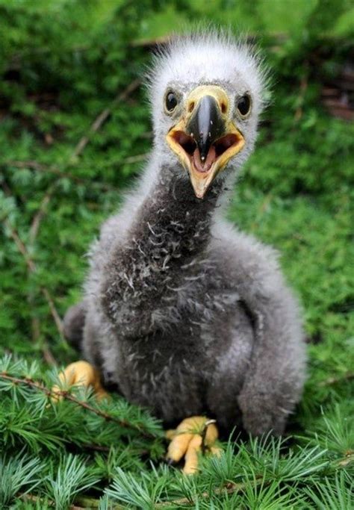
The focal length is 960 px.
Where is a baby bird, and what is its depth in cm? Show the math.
Pixel: (193, 266)
Opposite edges: (193, 36), (193, 469)
Apparent size = 469 - 36 = 433 px
True size ≈ 24.1 cm
Distance from the camera = focal length · true size / apparent size = 960 · 24.1 / 433 = 53.4 cm
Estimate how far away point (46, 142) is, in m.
0.752
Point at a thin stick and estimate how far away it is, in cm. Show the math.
Pixel: (32, 270)
Opposite edges: (5, 218), (62, 336)
Apparent size = √((62 - 5)² + (336 - 218)²) = 131 px
True size ≈ 8.9 cm
Distance from the camera = focal length · true size / apparent size = 960 · 8.9 / 131 = 65.2 cm
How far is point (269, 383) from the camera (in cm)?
53.6
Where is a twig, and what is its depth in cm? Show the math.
Pixel: (31, 295)
Opposite edges: (45, 359), (52, 184)
Apparent size = √((52 - 45)² + (359 - 184)²) = 175 px
True size ≈ 12.3 cm
Distance from the camera = focal length · true size / apparent size = 960 · 12.3 / 175 = 67.5 cm
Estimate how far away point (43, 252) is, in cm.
66.9
